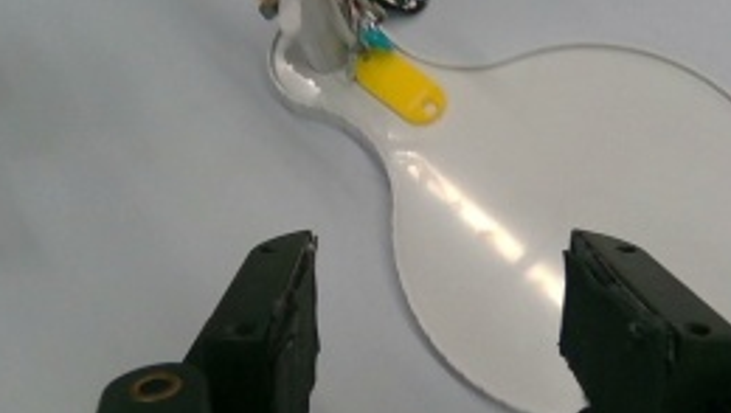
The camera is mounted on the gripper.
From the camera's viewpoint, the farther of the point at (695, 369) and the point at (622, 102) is the point at (622, 102).
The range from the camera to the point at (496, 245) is 26.1 centimetres.
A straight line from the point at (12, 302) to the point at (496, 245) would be 23.3 centimetres long.
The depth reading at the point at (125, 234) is 30.1 centimetres.
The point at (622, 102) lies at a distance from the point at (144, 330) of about 24.4 centimetres.
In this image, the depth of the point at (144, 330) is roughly 28.6 centimetres.
